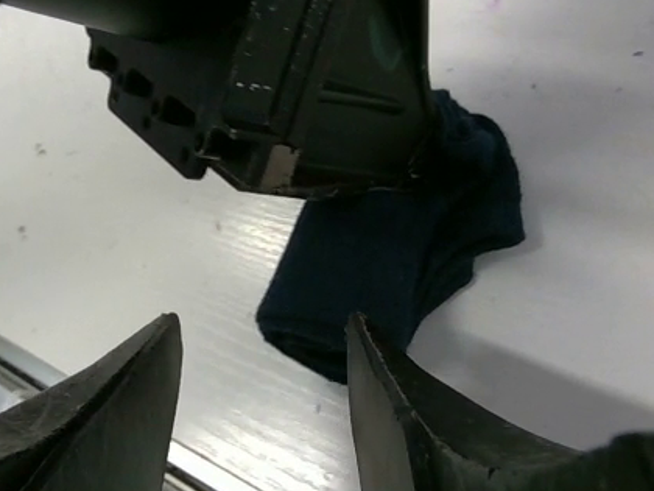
Which one is more distant from the lens: pixel (153,237) or pixel (253,97)? Answer in JSON.

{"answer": "pixel (153,237)"}

distance camera pixel (592,184)
Report lengths in mm. Answer in JSON.

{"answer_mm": 187}

Compared with pixel (156,28), is pixel (575,242) farther from the camera? Answer in JSON.

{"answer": true}

